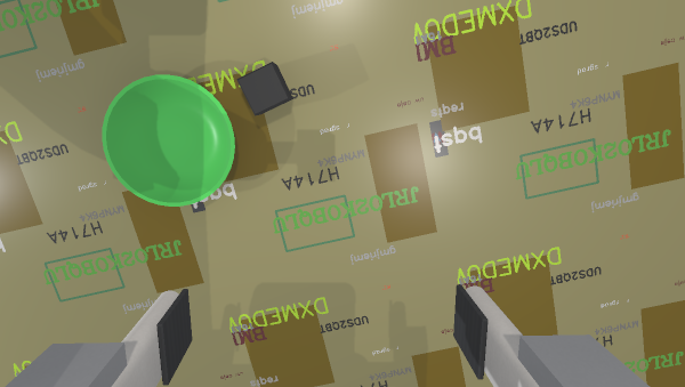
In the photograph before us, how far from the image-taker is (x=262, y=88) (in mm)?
242

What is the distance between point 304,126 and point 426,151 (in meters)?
0.099

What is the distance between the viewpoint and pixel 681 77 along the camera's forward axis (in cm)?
28.2

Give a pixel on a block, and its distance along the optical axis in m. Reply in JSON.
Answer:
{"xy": [265, 88], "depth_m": 0.242}

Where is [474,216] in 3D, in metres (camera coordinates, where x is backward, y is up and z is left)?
(-0.303, -0.018, -0.108)

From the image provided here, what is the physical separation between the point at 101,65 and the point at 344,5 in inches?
7.47

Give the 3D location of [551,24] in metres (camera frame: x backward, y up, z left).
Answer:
(-0.267, 0.127, -0.156)

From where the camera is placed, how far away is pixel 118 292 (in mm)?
307

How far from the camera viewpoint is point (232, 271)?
1.005ft

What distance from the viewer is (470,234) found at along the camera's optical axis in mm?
307

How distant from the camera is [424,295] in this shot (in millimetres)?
320

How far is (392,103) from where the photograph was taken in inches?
10.88

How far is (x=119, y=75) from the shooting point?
261 millimetres

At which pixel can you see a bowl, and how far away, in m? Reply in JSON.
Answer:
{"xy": [168, 140], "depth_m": 0.272}
